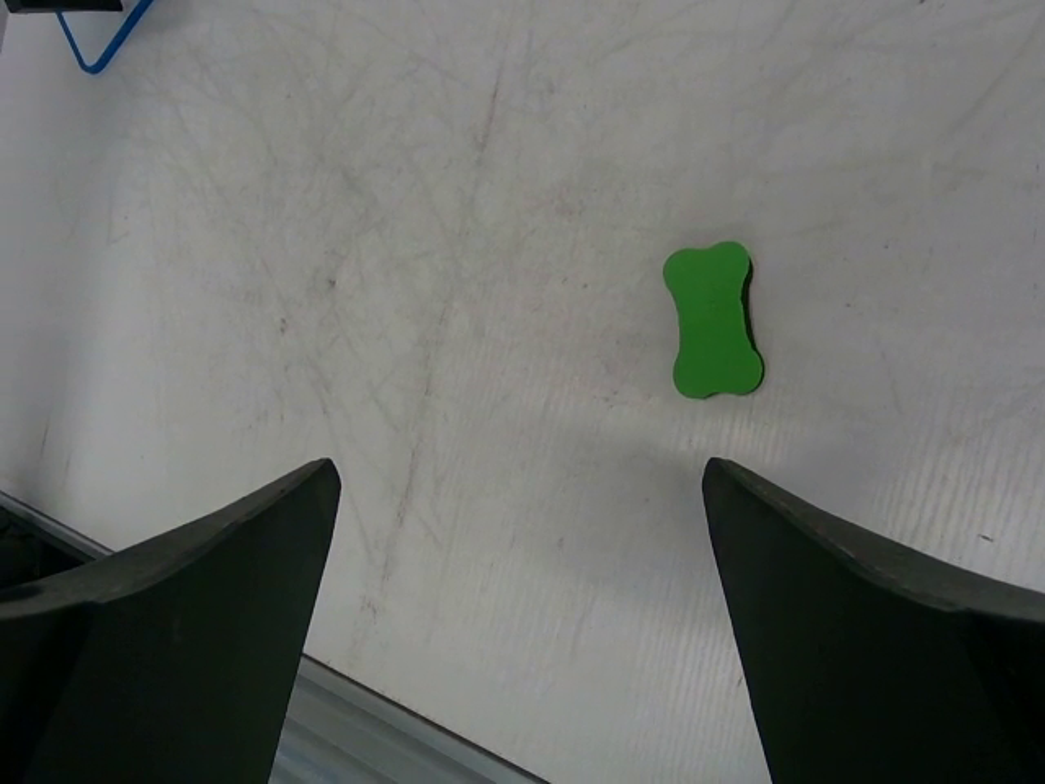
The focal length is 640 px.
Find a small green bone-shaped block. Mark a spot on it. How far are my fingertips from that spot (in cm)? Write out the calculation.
Where the fingertips would meet: pixel (518, 476), depth ≈ 14.9 cm
Small green bone-shaped block: pixel (709, 278), depth ≈ 29.7 cm
Ahead = object depth - fingertip depth = 29.7 - 14.9 = 14.8 cm
Right of the fingertips ≈ 8.8 cm
Down from the fingertips ≈ -7.5 cm
Distance = sqrt(ahead^2 + right^2 + down^2) = sqrt(14.8^2 + 8.8^2 + (-7.5)^2) = 18.8 cm
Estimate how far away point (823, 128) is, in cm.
29.5
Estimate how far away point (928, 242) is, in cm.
27.4
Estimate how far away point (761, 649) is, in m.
0.115
